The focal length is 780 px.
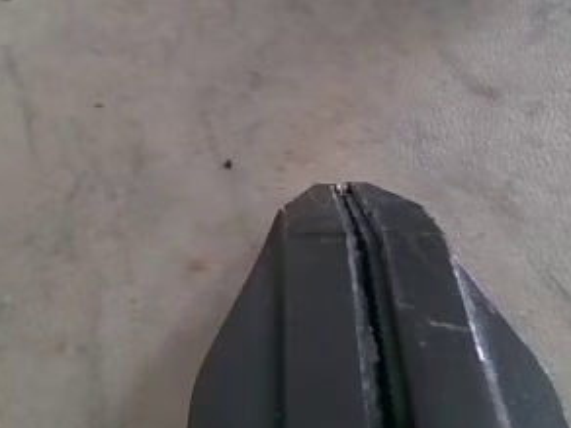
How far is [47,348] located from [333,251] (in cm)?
3.4

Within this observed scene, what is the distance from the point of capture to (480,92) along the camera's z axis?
11.3cm

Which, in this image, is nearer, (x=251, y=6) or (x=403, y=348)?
(x=403, y=348)

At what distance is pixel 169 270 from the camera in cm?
9.3

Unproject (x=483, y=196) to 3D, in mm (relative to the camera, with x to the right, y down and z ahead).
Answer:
(26, -2, 102)

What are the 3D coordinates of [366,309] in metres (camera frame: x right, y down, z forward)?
(0.008, 0.009, 0.074)

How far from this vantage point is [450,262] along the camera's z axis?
3.18 inches

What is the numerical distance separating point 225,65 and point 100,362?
1.93 inches

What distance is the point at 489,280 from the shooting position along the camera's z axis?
0.309 ft

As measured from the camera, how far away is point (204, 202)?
0.099m

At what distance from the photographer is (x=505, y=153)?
0.107 meters

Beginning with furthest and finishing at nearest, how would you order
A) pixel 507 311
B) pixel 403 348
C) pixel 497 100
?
pixel 497 100 > pixel 507 311 > pixel 403 348

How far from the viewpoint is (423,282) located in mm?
76

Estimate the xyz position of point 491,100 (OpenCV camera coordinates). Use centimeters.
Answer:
(3.0, -1.7, 11.2)

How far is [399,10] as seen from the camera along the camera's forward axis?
122mm

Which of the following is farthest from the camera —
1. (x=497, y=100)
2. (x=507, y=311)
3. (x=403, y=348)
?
(x=497, y=100)

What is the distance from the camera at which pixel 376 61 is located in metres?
0.116

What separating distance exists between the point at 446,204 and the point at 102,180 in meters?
0.045

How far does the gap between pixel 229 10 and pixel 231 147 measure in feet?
0.093

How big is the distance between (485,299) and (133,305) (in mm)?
40

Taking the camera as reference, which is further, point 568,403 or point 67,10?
point 67,10

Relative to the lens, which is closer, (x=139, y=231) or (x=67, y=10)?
(x=139, y=231)
